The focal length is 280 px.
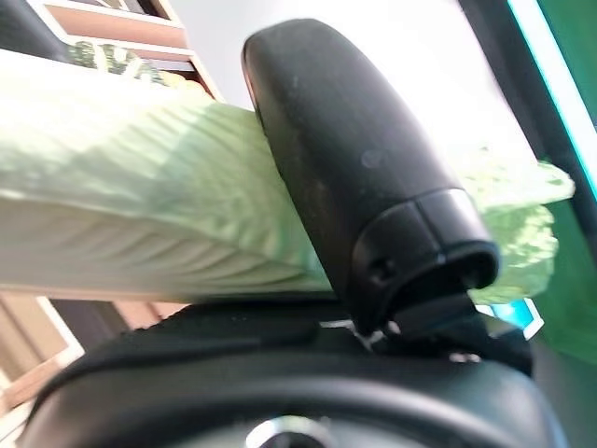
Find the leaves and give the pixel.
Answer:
(140, 214)

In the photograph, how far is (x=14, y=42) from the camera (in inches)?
5.04
